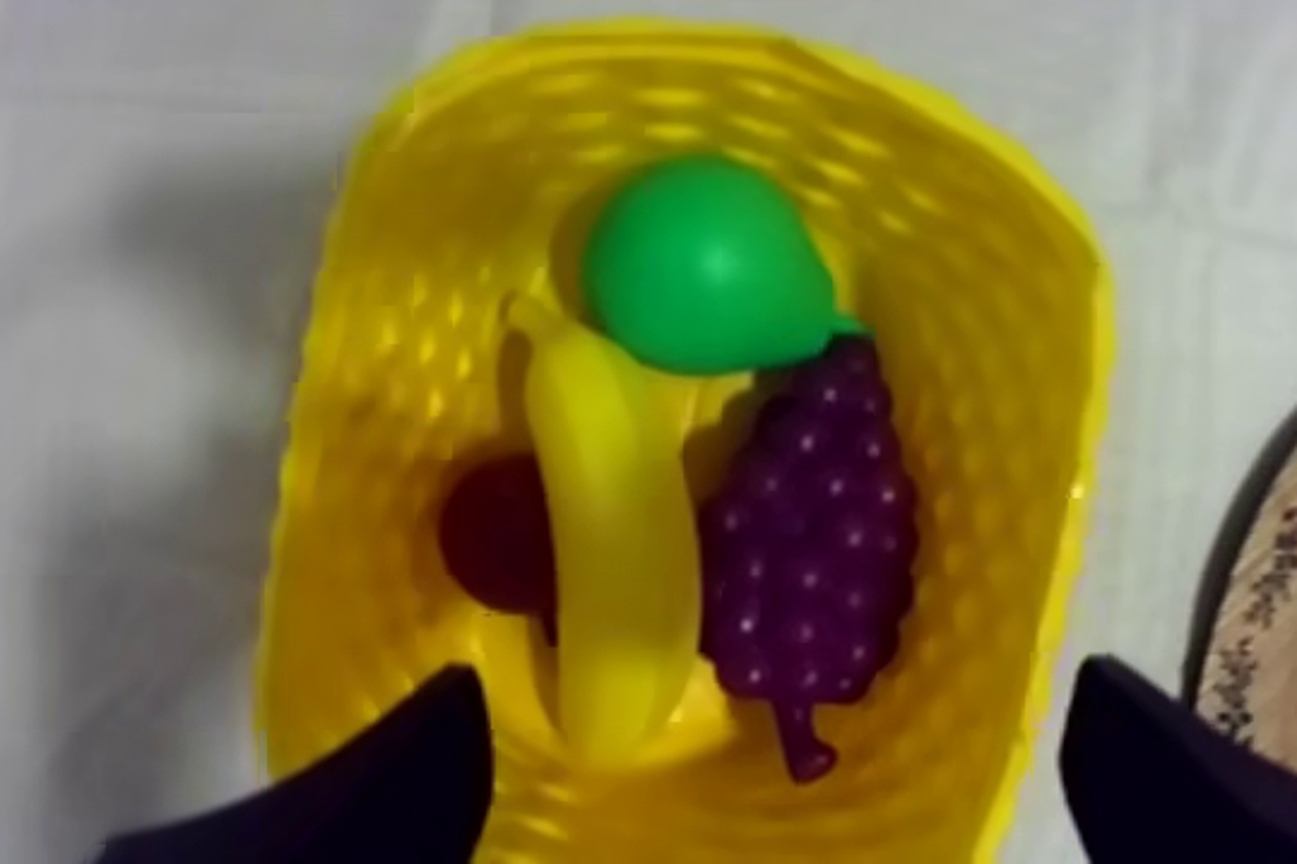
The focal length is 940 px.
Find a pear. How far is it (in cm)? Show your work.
Location: (706, 261)
Edge pixels: (595, 328), (804, 224)
Size in the image = sqrt((804 - 595)**2 + (328 - 224)**2) = 233 px
True size ~ 6.9 cm
Depth = focal length * true size / size in the image = 940 * 6.9 / 233 = 27.8 cm
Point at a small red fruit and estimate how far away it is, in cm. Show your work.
Location: (496, 540)
Edge pixels: (485, 464), (503, 610)
Size in the image = sqrt((503 - 485)**2 + (610 - 464)**2) = 147 px
True size ~ 4.6 cm
Depth = focal length * true size / size in the image = 940 * 4.6 / 147 = 29.4 cm
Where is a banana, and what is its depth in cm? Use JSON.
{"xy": [609, 540], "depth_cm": 24.6}
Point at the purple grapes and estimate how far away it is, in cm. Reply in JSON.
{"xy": [814, 549], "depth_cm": 27.1}
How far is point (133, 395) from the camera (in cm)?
31.3
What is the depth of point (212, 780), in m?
0.312
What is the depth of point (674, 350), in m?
0.271
